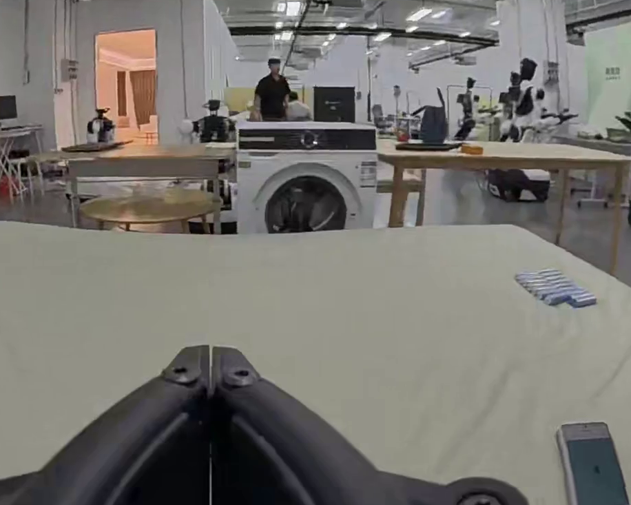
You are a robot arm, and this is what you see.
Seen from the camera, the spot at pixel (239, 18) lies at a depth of 773cm.
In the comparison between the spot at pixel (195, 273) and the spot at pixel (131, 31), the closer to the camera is the spot at pixel (195, 273).
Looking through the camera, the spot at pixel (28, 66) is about 448cm away.
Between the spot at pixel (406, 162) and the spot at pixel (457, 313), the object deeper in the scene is the spot at pixel (406, 162).
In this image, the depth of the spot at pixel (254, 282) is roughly 82cm.
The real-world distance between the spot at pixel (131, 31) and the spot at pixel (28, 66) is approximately 186cm.
